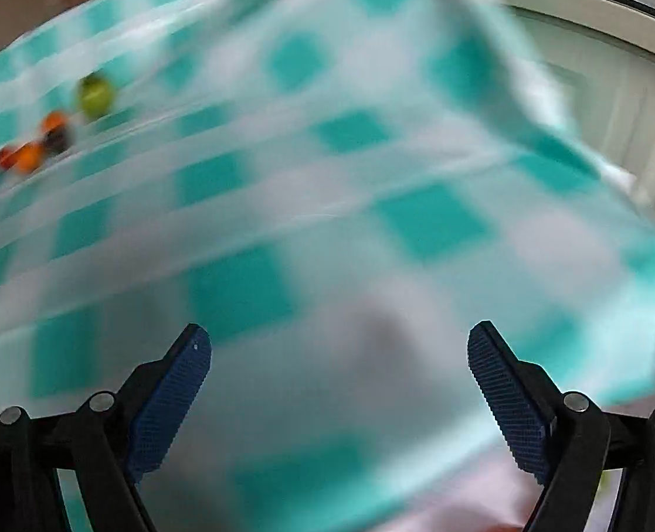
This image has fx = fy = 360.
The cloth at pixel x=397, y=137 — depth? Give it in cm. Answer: 24.6 cm
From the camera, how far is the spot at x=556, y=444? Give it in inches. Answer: 2.3 in
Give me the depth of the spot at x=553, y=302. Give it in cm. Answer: 14.7 cm
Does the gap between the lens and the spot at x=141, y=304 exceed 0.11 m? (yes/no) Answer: yes
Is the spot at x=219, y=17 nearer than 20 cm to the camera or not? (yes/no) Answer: no
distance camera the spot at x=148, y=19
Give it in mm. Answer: 398 mm
